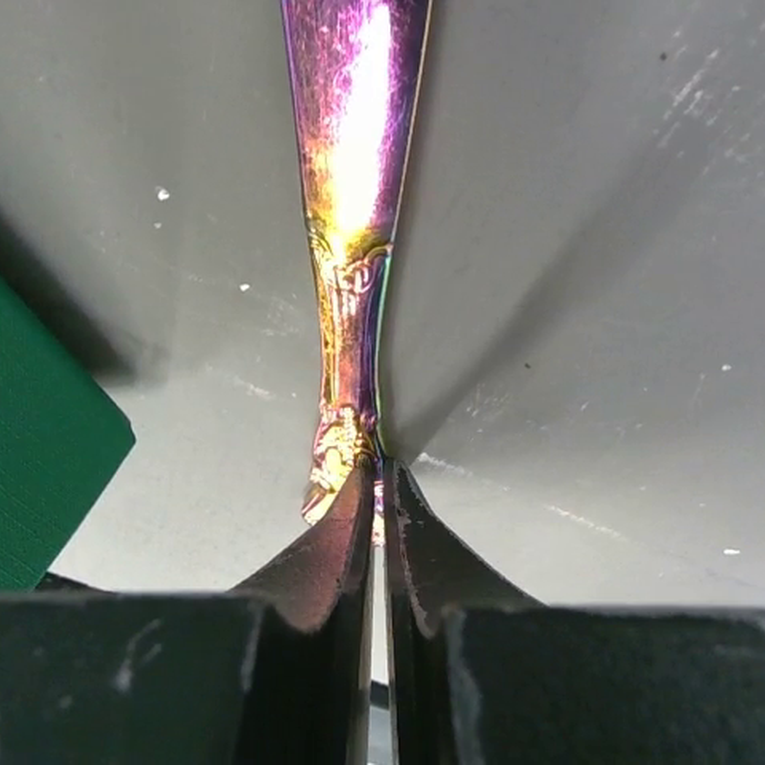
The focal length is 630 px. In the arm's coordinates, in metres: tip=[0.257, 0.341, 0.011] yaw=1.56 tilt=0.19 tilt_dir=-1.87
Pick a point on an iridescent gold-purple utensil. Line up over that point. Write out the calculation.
Iridescent gold-purple utensil: pixel (356, 51)
Spot straight below the gripper: (382, 465)
Offset right in the picture: about -0.002 m
Offset up in the picture: about 0.095 m
Picture right, in the arm's axes = (cos(yaw), sin(yaw)) = (cos(1.56), sin(1.56)) = (0.011, 1.000)
Picture up, in the arm's axes = (-sin(yaw), cos(yaw)) = (-1.000, 0.011)
Move = offset right * picture right + offset up * picture up = -0.002 * (0.011, 1.000) + 0.095 * (-1.000, 0.011) = (-0.095, -0.001) m
Target = tip + move = (0.257, 0.341) + (-0.095, -0.001) = (0.162, 0.340) m
Length of the move = sqrt((-0.095)^2 + (-0.001)^2) = 0.095 m
Lined up already (within 0.02 m)? 0.095 >= 0.02, so no
